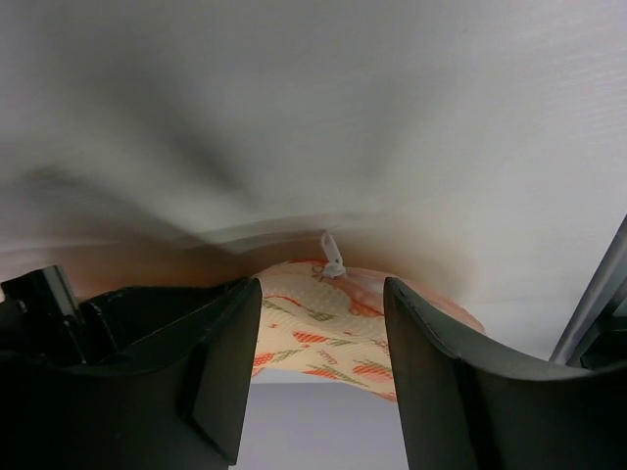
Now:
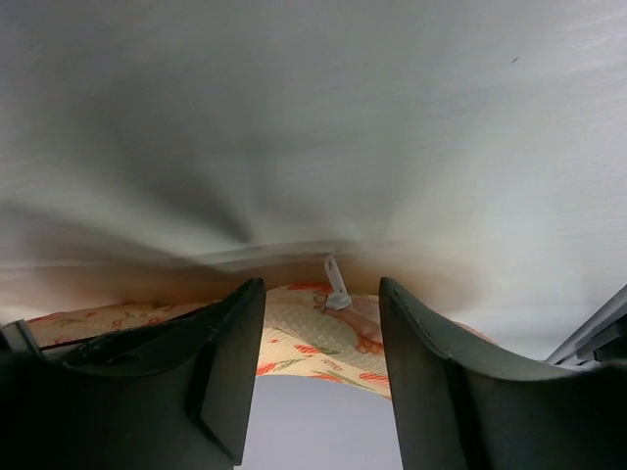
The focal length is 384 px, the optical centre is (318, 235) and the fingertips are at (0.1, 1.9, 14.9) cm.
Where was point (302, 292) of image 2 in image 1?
[301, 264]
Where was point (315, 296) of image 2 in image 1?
[313, 267]
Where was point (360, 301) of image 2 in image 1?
[353, 272]
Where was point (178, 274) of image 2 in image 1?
[187, 255]
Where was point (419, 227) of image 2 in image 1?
[407, 200]
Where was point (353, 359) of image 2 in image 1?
[346, 323]
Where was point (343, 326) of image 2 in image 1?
[337, 291]
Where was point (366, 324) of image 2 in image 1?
[358, 290]
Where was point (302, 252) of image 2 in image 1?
[300, 229]
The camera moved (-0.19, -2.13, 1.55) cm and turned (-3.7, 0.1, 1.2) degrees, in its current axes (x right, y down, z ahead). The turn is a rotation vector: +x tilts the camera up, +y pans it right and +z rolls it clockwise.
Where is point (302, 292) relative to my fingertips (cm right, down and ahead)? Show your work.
Same point in image 1: (301, 264)
Lens distortion: small
With the camera's turn undone = (301, 264) rotated by (3.7, -0.1, -1.2) degrees = (301, 240)
Parallax in y = 240 − 292 = -52 px
Pixels from centre = 240 − 235 = 5 px
Depth = (focal length × move down − pixels from centre × move ahead) ÷ parallax = (384 × (-2.13) − 5 × 1.55) ÷ (-52) = (-817.92 − 7.75) ÷ (-52) = -825.67 ÷ (-52) = 15.9 cm
Right of the camera = (x − centre x) × depth ÷ focal length = (302 − 318) × 15.9 ÷ 384 = -0.7 cm
Down from the camera = (y − centre y) × depth ÷ focal length = (292 − 235) × 15.9 ÷ 384 = 2.4 cm
From the fingertips = (right, down, depth) − fingertips = (-0.7, 2.4, 15.9) − (0.1, 1.9, 14.9) = (-0.8, 0.5, 1.0) cm
If I closed now, would that point be between the fingertips? maybe
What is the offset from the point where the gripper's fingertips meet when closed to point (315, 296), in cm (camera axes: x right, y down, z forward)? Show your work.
Same point in image 1: (313, 267)
Lens distortion: small
With the camera's turn undone = (313, 267) rotated by (3.7, -0.1, -1.2) degrees = (313, 242)
Parallax in y = 242 − 296 = -54 px
Pixels from centre = 242 − 235 = 7 px
Depth = (focal length × move down − pixels from centre × move ahead) ÷ parallax = (384 × (-2.13) − 7 × 1.55) ÷ (-54) = (-817.92 − 10.85) ÷ (-54) = -828.77 ÷ (-54) = 15.3 cm
Right of the camera = (x − centre x) × depth ÷ focal length = (315 − 318) × 15.3 ÷ 384 = -0.1 cm
Down from the camera = (y − centre y) × depth ÷ focal length = (296 − 235) × 15.3 ÷ 384 = 2.4 cm
From the fingertips = (right, down, depth) − fingertips = (-0.1, 2.4, 15.3) − (0.1, 1.9, 14.9) = (-0.2, 0.5, 0.4) cm
If I closed now, would that point be between the fingertips? yes
